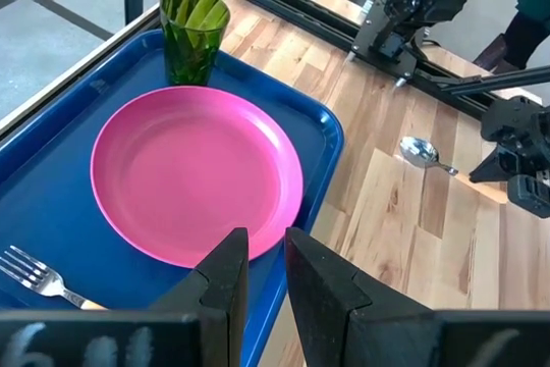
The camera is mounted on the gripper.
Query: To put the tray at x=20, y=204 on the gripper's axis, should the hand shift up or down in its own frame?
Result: Shift down.
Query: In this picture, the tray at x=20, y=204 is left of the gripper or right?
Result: Pretty sure it's left.
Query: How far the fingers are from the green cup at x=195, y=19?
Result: 42.9 centimetres away.
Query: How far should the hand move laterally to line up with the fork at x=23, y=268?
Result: It's 22.7 centimetres to the left.
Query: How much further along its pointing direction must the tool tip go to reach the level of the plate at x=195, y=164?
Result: Around 31.4 centimetres to go.
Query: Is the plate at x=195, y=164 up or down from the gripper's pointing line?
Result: Shift down.
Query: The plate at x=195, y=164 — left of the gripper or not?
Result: Yes
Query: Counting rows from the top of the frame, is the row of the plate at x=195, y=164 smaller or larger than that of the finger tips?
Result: The row number is smaller for the plate at x=195, y=164.
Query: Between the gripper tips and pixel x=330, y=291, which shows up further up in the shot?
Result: In the shot, the gripper tips appear further up.
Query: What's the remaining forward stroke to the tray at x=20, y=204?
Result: Approximately 23.3 centimetres.
